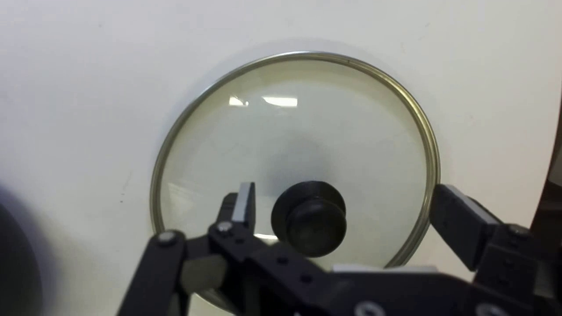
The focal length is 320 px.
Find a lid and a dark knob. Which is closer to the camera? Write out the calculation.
Lid: at (307, 117), depth: about 26.5 cm
Dark knob: at (309, 225), depth: about 23.2 cm
Depths: 23.2 < 26.5
Answer: dark knob
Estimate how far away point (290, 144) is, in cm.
27.0
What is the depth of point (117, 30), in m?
0.226
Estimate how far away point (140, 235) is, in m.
0.275
